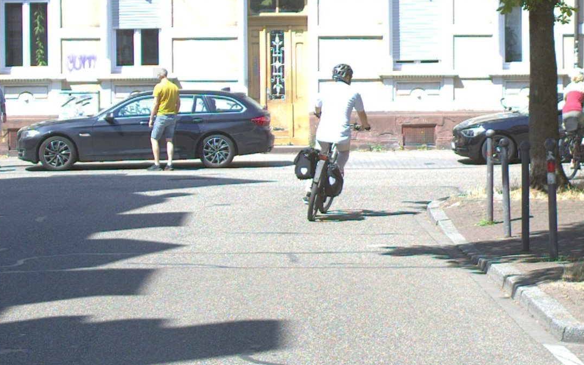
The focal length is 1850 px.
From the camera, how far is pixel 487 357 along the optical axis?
1118cm

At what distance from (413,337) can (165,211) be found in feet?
36.7

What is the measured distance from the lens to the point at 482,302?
13.8 m

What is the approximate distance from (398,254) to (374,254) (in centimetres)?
23

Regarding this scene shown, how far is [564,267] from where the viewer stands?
50.1ft

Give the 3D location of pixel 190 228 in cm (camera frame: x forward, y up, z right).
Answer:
(2046, -50, -112)

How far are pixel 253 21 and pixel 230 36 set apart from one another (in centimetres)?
57

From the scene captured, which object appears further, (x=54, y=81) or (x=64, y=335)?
(x=54, y=81)

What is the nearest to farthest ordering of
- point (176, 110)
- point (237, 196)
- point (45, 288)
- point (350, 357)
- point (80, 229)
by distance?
point (350, 357) < point (45, 288) < point (80, 229) < point (237, 196) < point (176, 110)

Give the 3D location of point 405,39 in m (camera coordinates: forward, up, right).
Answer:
(39.55, 3.06, 2.43)

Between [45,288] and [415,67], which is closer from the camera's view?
[45,288]

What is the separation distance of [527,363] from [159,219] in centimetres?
1180

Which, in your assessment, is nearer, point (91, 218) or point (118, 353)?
point (118, 353)

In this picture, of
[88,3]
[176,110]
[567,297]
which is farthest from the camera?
[88,3]

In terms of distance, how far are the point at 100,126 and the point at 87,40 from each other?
5.26m

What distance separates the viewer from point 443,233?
65.3 feet

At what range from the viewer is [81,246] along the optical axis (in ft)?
60.9

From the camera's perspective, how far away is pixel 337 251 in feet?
59.0

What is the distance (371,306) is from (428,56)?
86.7ft

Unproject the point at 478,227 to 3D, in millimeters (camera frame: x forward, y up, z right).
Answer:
(20112, -489, 2031)

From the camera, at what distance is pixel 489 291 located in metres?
14.5

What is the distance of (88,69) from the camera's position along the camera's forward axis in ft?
130

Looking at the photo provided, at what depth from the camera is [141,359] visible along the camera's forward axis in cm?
1093
